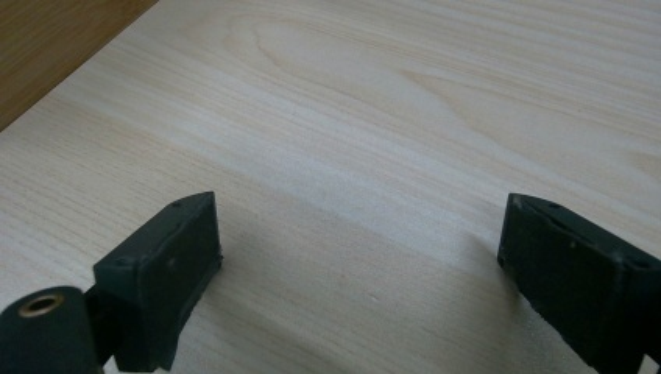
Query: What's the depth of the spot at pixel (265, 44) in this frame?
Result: around 0.185 m
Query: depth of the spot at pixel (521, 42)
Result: around 0.184 m
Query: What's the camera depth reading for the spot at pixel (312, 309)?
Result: around 0.119 m
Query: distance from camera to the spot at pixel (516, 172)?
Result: around 0.145 m
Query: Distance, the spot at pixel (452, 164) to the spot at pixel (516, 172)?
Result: around 0.027 m
